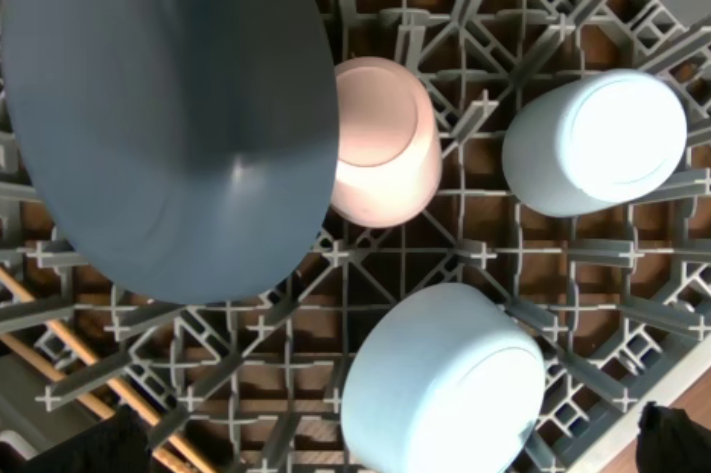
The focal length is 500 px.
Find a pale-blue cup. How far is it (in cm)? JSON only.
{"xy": [596, 140], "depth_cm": 21.5}
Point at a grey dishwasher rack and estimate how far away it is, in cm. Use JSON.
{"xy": [615, 289], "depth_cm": 34.3}
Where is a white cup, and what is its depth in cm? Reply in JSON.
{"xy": [384, 140], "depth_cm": 21.4}
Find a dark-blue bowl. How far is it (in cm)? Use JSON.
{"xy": [166, 139], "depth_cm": 19.8}
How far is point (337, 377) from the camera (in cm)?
32.3
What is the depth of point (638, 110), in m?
0.212
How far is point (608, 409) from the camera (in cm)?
33.2
